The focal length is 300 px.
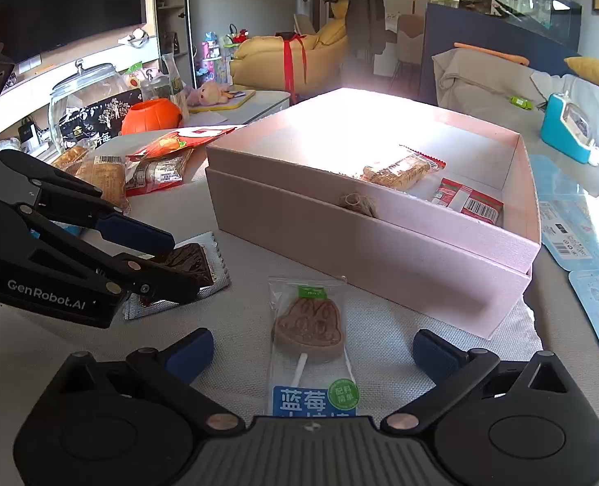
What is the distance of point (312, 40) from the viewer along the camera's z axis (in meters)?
1.521

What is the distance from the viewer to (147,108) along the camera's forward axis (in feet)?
1.856

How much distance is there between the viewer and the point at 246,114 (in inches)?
33.76

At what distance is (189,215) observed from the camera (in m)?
0.241

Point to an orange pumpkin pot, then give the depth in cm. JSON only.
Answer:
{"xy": [153, 115], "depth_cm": 57.1}

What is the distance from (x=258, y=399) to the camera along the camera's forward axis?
125mm

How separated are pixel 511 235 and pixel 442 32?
5.828 feet

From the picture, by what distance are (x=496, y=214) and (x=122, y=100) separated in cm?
81.2

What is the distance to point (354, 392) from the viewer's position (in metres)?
0.125

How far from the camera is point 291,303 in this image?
165mm

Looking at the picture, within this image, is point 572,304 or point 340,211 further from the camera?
point 572,304

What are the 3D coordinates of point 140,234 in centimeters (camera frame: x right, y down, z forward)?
(-10.5, -0.7, 18.1)

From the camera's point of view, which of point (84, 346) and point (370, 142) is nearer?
point (84, 346)

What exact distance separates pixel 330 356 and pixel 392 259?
57mm

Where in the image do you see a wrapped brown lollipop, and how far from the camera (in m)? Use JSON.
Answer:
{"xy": [308, 324], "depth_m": 0.153}

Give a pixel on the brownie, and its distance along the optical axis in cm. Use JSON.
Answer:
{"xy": [193, 258], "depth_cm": 19.4}

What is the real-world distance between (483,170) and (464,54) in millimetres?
1413

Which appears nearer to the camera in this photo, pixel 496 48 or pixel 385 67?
pixel 496 48

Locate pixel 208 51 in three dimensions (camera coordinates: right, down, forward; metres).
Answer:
(-1.007, -2.090, 2.740)

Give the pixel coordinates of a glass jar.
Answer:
(83, 98)

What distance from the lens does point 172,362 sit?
89 mm
